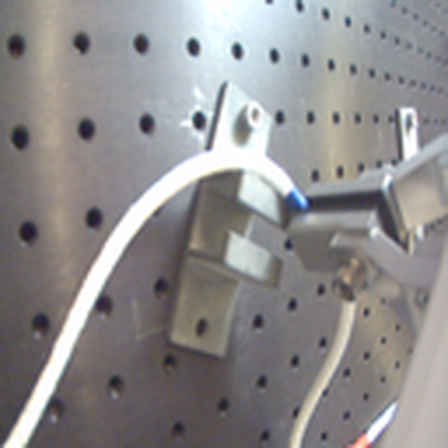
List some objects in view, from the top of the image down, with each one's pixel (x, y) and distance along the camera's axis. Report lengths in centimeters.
1. metal bracket: [407, 120]; 26.8 cm
2. metal bracket: [218, 257]; 13.2 cm

